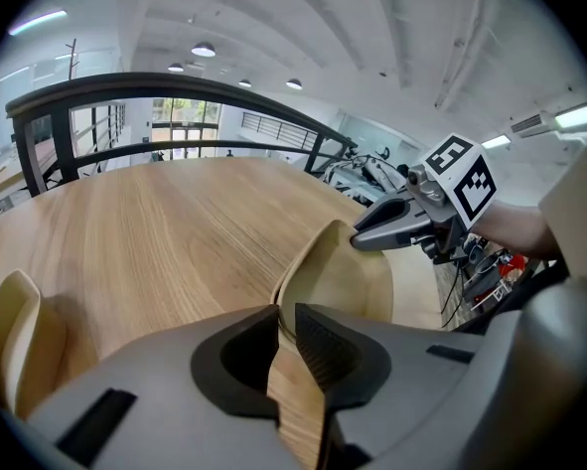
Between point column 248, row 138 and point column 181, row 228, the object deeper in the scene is point column 248, row 138.
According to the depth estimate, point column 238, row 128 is 615cm from the camera.
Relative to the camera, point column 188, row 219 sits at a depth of 21cm.
